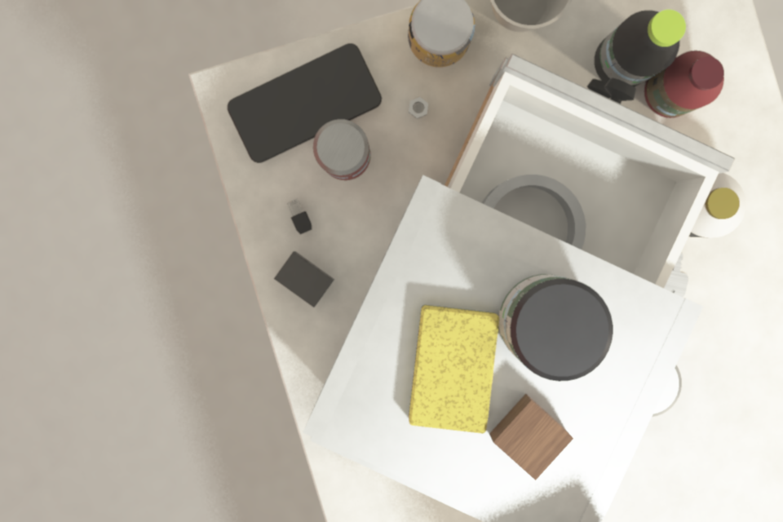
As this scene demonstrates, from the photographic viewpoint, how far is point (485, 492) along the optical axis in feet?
3.482

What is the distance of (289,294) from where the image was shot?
54.92 inches

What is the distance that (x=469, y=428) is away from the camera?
1.032m

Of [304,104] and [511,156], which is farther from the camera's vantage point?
[304,104]

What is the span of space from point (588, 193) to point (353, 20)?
1.124m

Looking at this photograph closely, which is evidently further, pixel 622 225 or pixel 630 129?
pixel 622 225

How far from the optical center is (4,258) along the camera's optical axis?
226.4cm

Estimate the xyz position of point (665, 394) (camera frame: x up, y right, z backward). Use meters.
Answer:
(-0.128, 0.263, -1.275)

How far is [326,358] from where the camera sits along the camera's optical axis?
139.6cm

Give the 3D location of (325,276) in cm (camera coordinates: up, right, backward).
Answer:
(-1.5, -6.8, -136.1)

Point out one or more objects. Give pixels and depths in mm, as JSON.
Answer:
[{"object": "block", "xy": [303, 279], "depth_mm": 1361}, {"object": "phone", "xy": [303, 102], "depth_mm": 1383}]

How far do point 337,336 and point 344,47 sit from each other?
0.988ft

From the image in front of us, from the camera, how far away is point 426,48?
51.03 inches

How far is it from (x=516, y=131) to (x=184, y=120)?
115.2 cm

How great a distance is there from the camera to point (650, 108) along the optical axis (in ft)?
4.554

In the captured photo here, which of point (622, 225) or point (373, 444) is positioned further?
point (622, 225)

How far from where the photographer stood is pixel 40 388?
2268 mm

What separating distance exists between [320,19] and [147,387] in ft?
2.273
